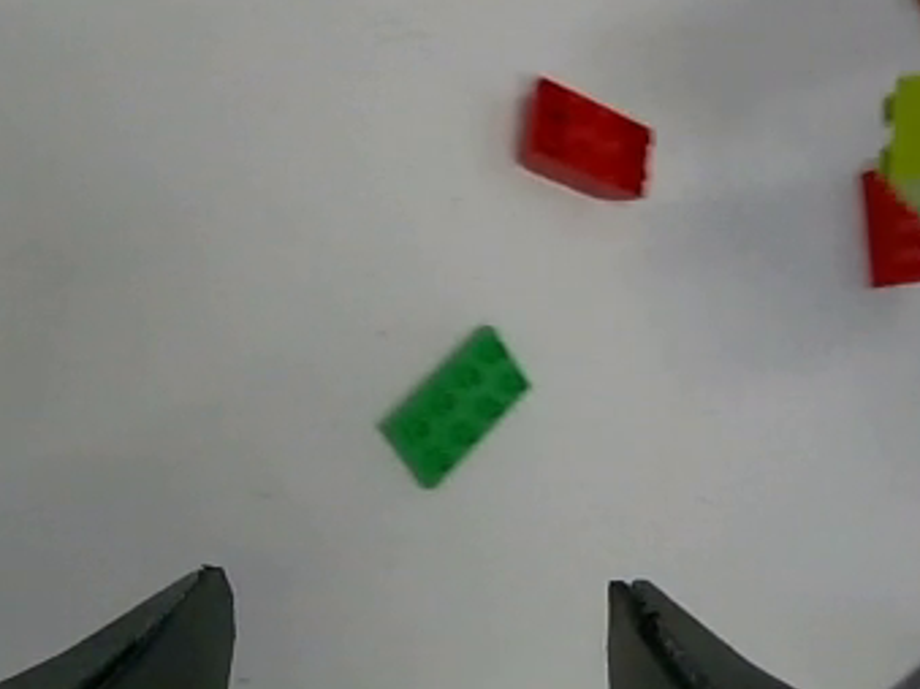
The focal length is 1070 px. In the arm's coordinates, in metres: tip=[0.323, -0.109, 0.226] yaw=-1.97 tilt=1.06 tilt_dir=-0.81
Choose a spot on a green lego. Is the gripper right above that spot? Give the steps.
Green lego: pixel (457, 405)
Where the gripper would land: (30, 546)
Offset right in the image: about 0.154 m
Offset up in the image: about 0.054 m
Image right, in the arm's axes = (cos(yaw), sin(yaw)) = (cos(-1.97), sin(-1.97)) = (-0.389, -0.921)
Image up, in the arm's axes = (-sin(yaw), cos(yaw)) = (0.921, -0.389)
Move = offset right * image right + offset up * image up = 0.154 * (-0.389, -0.921) + 0.054 * (0.921, -0.389) = (-0.010, -0.163) m
Target = tip + move = (0.323, -0.109) + (-0.010, -0.163) = (0.313, -0.272) m
Length of the move = sqrt((-0.010)^2 + (-0.163)^2) = 0.163 m
Lined up (within 0.02 m)? 0.163 >= 0.02, so no
